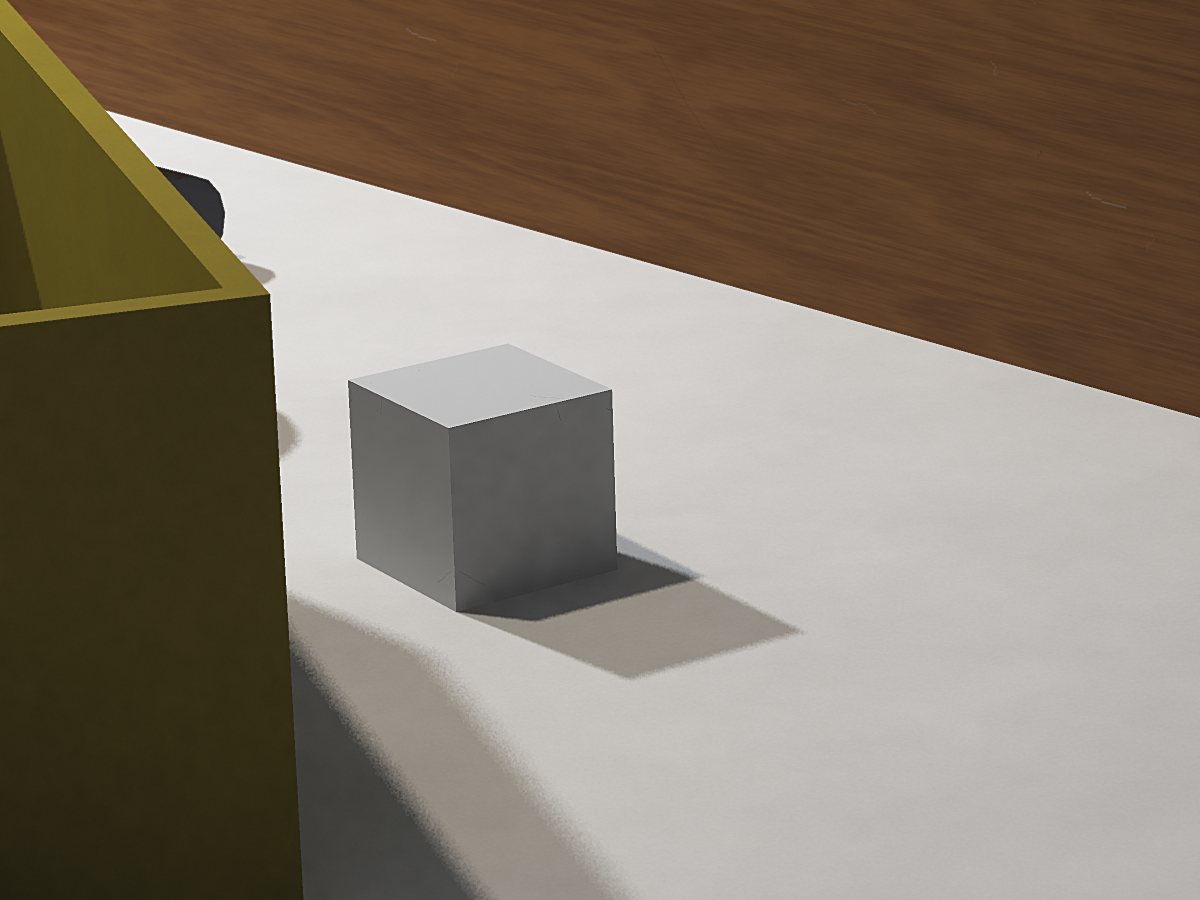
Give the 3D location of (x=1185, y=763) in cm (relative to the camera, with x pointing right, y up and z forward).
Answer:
(11.5, -6.1, 88.2)

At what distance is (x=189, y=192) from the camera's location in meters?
1.21

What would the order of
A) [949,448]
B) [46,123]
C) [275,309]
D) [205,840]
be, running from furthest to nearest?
[275,309], [949,448], [46,123], [205,840]

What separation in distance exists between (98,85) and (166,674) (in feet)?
2.00

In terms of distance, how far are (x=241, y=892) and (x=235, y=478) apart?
0.261ft

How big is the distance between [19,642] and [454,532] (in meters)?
0.19

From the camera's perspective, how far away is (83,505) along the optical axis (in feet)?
2.58

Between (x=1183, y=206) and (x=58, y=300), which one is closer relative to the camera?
(x=58, y=300)

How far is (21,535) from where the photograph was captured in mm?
785

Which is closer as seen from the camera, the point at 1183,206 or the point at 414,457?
the point at 414,457

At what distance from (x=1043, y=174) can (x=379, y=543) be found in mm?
208

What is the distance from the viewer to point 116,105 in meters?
1.38

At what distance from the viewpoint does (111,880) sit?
2.660ft

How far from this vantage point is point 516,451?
0.97 m

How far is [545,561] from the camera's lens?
0.98 meters

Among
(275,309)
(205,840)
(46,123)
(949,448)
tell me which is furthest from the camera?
(275,309)

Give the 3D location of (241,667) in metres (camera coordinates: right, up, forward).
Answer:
(-0.064, -0.039, 0.806)

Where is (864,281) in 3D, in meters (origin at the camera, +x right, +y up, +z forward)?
(0.068, 0.043, 1.154)

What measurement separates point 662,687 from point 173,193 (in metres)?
0.16

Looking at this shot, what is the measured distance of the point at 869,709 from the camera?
91.3 cm

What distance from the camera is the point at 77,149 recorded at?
2.978 feet

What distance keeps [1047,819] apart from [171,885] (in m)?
0.17
